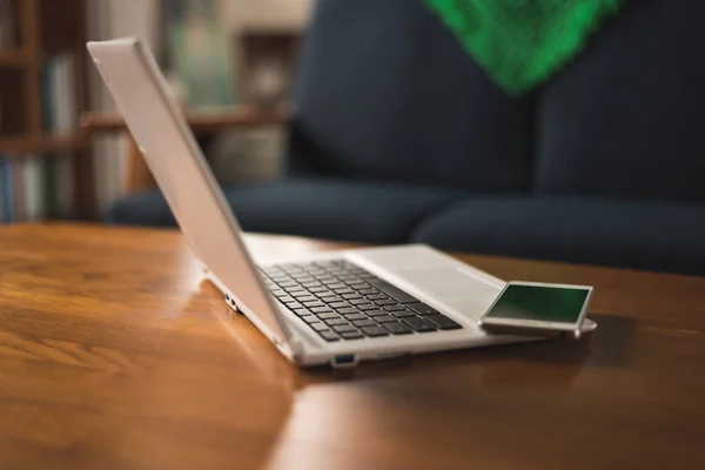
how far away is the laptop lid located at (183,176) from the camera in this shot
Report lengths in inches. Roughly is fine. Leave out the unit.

36

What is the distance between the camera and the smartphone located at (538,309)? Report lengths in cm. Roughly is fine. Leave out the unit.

93

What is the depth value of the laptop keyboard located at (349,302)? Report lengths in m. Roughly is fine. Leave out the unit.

0.97

